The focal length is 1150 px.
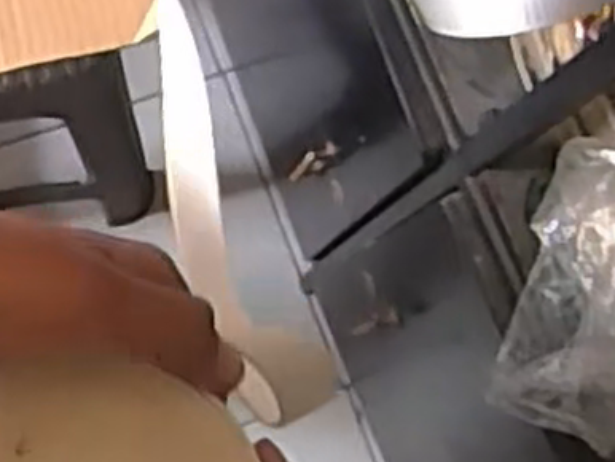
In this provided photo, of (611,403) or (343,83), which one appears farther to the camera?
(343,83)

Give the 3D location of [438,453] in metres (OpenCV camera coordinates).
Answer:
(0.134, 0.229, 1.247)

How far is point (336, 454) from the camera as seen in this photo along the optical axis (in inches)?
50.50

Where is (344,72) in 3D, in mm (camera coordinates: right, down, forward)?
(42, -180, 1307)

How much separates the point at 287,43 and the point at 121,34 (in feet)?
2.276

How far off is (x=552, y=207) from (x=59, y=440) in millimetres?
405

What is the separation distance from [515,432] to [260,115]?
1.465 ft

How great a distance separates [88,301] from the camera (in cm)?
29.0

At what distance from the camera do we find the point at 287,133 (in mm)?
1330

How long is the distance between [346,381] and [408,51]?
24.28 inches

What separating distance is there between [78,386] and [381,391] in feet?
3.228

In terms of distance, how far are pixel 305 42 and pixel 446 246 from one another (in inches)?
11.29

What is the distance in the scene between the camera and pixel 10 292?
0.929ft

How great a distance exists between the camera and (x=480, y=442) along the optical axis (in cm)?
123.0

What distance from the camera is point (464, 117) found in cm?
72.6

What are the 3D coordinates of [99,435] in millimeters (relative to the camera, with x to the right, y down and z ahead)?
(-56, 55, 314)

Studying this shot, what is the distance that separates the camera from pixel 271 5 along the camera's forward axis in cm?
133.8

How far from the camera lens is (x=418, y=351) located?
1270mm

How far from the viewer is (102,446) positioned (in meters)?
0.313
